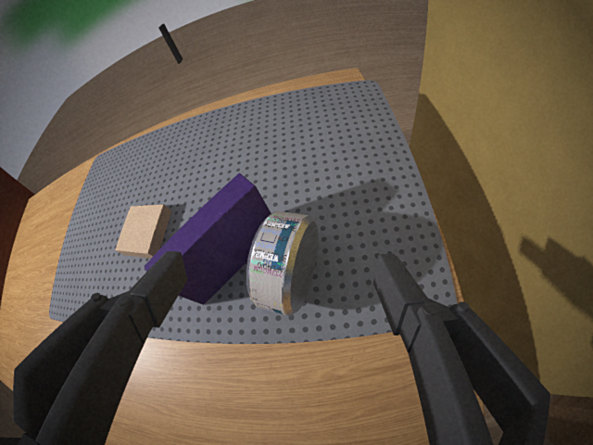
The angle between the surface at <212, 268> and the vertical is 0 deg.
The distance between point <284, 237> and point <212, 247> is 0.07 meters.
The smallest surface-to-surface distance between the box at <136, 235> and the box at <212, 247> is 0.07 meters.
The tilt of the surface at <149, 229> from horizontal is 1 deg.
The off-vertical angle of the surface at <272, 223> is 66 deg.
